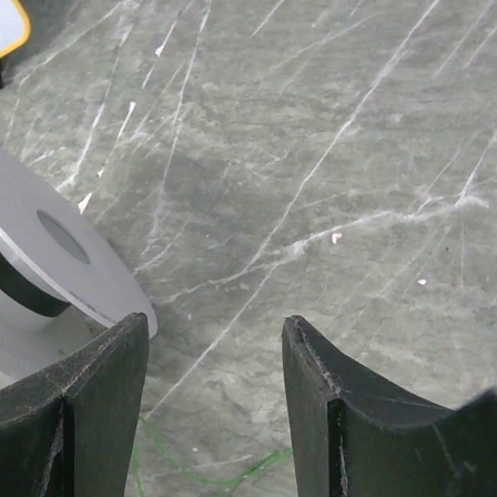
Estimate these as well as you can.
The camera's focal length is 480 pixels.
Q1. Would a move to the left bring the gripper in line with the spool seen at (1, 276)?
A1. yes

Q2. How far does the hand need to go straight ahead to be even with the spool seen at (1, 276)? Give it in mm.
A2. 113

